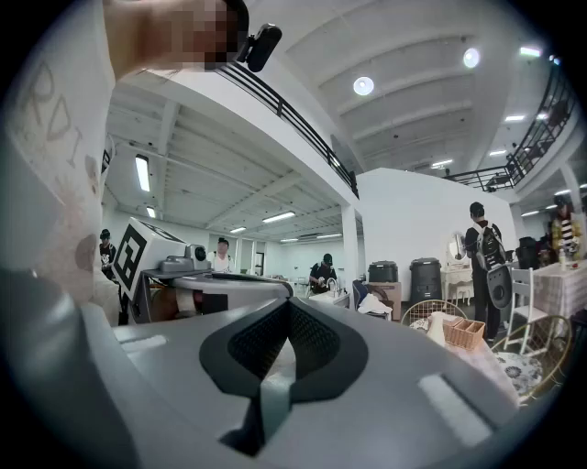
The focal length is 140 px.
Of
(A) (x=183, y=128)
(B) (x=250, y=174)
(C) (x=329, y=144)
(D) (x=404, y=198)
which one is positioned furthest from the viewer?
(C) (x=329, y=144)

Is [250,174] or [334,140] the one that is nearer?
[250,174]

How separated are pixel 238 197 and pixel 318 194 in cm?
191.9

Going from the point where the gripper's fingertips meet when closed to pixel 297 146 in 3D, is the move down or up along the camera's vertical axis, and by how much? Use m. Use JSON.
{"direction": "up", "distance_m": 1.201}

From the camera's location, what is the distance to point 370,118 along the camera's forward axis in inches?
159.09

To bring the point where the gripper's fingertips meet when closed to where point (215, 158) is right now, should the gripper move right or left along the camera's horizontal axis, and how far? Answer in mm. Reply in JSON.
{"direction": "left", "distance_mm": 1191}

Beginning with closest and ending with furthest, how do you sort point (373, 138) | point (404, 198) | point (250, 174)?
point (250, 174) → point (404, 198) → point (373, 138)

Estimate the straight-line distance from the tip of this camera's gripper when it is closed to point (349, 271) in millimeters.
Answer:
2966

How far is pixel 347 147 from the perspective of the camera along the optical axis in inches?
173.06

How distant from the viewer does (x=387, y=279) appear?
89.62 inches

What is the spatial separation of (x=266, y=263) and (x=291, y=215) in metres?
5.23

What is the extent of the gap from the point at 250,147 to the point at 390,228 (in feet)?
11.45

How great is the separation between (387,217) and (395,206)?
1.173 feet

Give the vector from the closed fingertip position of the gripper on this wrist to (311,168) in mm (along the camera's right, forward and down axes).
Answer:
(292, 1784, -956)

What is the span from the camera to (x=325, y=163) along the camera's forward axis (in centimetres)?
225.9

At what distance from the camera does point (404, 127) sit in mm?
3910

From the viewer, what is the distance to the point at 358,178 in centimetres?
386.8

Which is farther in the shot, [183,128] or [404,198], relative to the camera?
[404,198]

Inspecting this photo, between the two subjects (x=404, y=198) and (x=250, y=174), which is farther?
(x=404, y=198)

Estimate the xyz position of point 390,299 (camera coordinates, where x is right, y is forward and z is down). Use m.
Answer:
(1.749, 1.999, 1.238)

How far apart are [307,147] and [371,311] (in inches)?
96.54

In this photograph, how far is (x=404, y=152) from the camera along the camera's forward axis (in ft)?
16.68

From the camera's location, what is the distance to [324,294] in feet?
8.05

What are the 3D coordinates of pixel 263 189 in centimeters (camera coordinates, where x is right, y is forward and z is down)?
(-58.4, 279.7, -86.4)

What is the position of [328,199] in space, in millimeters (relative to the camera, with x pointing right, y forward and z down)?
(927, 3343, -780)

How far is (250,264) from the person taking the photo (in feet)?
24.71

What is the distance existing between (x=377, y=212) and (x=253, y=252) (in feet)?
21.11
